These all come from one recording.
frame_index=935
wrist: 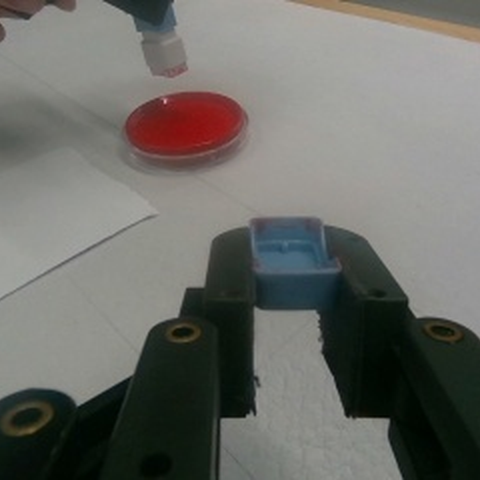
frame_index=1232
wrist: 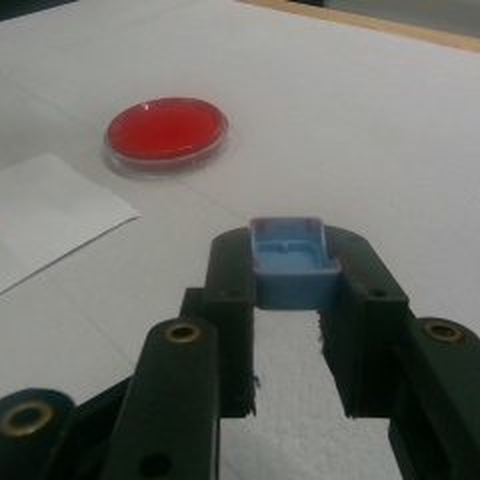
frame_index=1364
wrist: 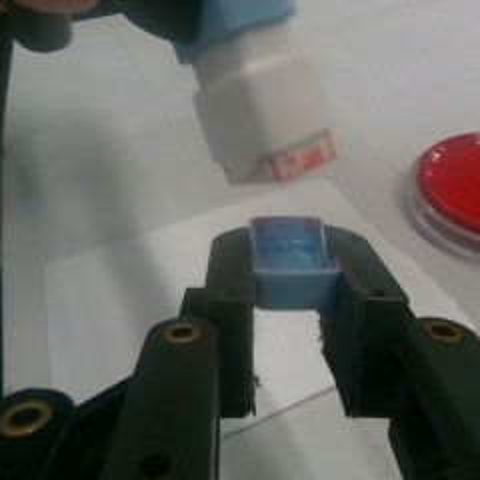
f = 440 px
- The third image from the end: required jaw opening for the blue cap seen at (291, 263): 2 cm
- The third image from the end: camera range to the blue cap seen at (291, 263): 10 cm
